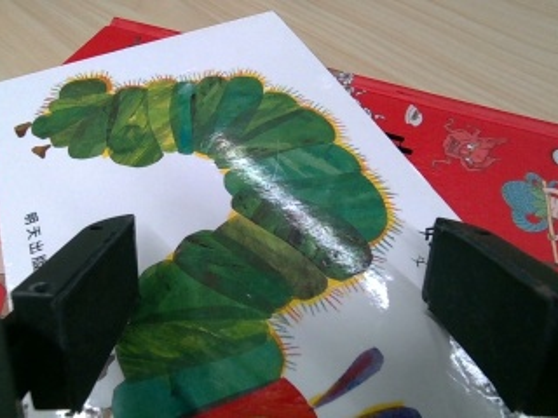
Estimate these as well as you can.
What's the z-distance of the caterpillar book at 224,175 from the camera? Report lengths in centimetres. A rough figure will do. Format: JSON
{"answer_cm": 12}
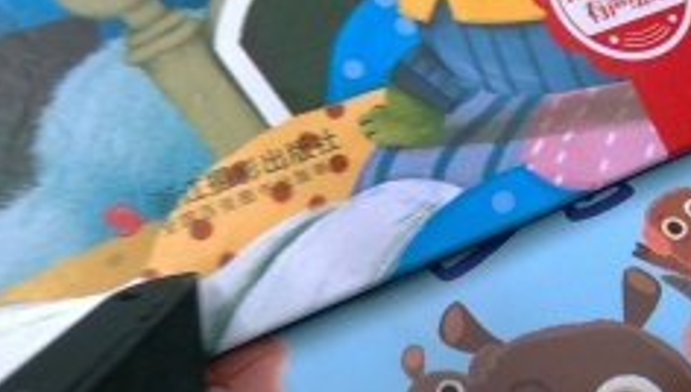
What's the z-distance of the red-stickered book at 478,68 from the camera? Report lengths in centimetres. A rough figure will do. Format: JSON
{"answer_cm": 11}
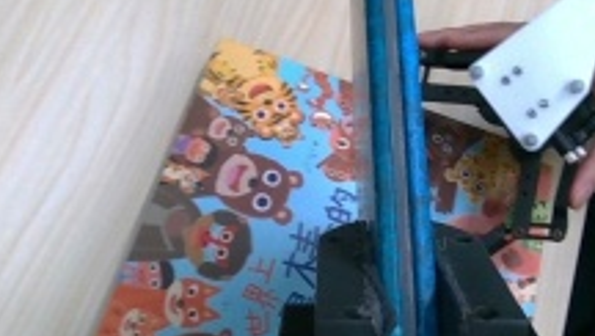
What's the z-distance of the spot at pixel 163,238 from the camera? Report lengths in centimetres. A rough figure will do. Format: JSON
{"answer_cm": 36}
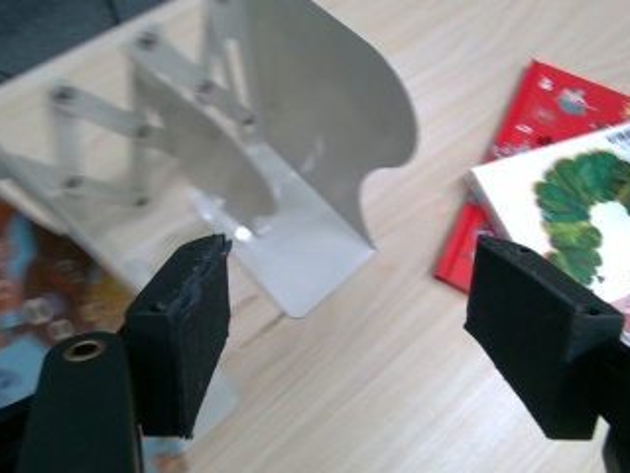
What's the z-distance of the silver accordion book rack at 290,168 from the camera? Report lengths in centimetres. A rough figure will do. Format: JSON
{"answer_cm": 36}
